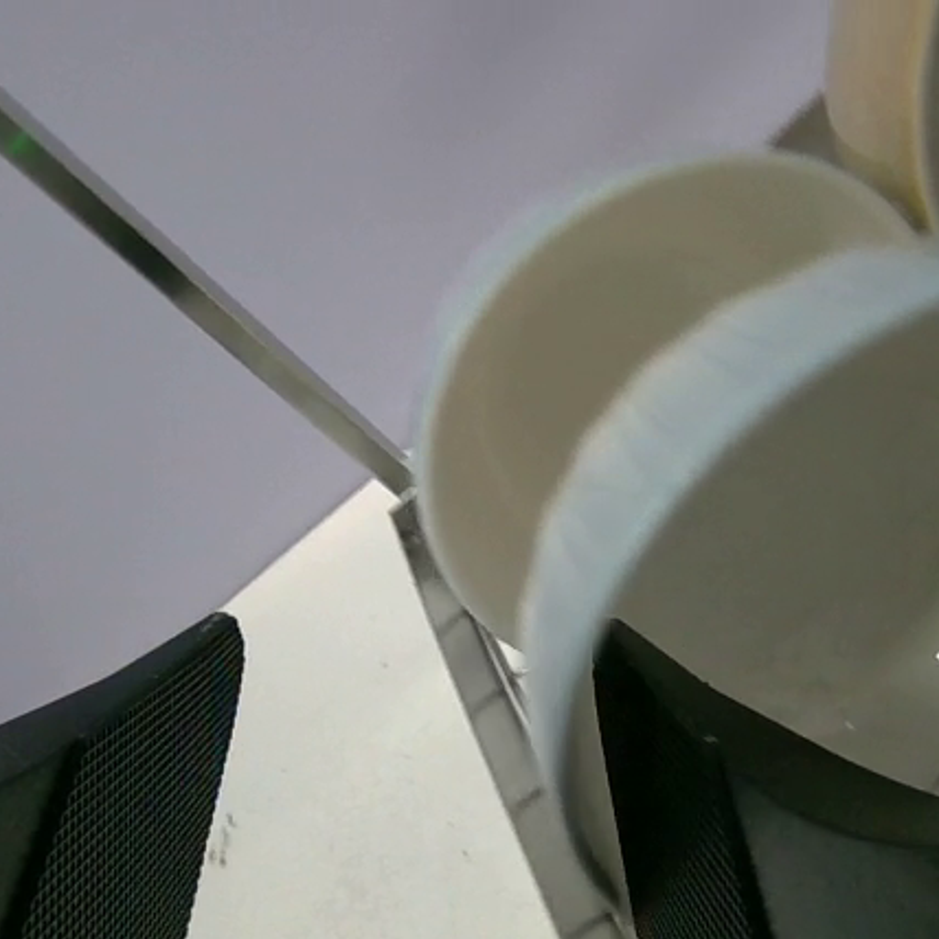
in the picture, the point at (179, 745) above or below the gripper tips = below
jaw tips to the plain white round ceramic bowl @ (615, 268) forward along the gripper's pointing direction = 7 cm
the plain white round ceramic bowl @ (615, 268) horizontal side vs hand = right
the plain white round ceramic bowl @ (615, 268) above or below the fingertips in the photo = above
